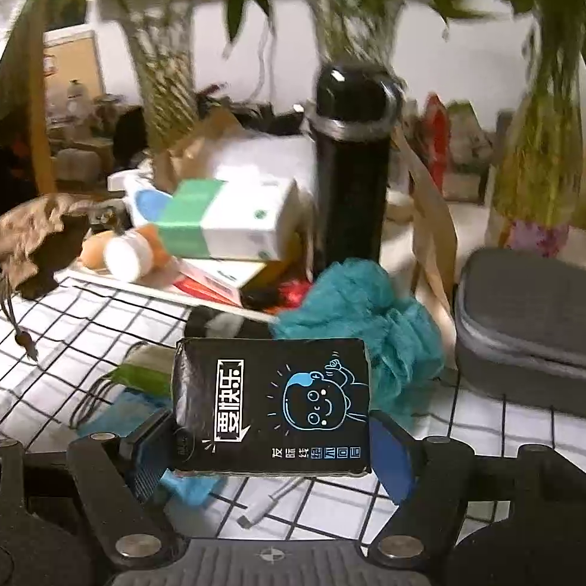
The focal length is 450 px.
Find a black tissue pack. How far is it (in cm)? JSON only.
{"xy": [271, 406], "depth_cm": 13.2}
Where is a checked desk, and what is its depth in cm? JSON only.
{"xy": [39, 367], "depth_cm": 41.1}
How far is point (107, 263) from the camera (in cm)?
48.4
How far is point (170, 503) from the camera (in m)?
0.30
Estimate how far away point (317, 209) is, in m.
0.38
